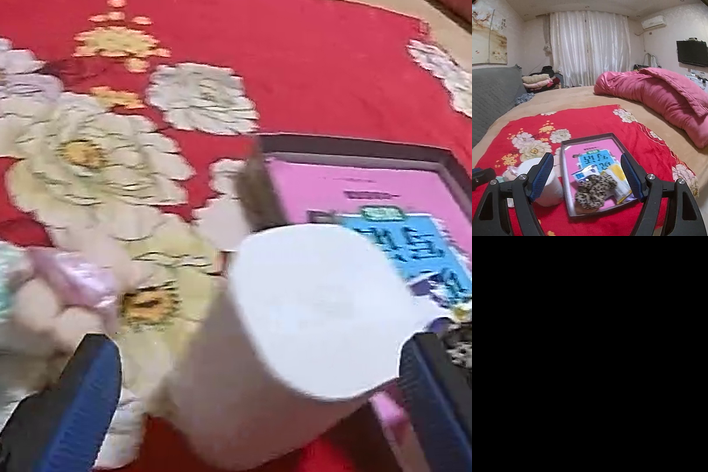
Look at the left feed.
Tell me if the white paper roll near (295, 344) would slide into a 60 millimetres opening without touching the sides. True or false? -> False.
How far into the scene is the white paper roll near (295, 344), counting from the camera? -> 210 millimetres.
